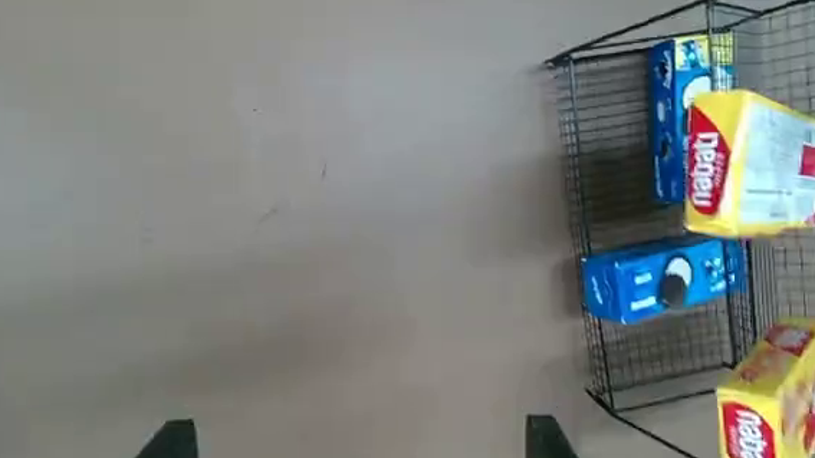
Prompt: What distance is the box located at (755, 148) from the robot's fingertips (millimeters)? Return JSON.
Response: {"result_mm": 343}

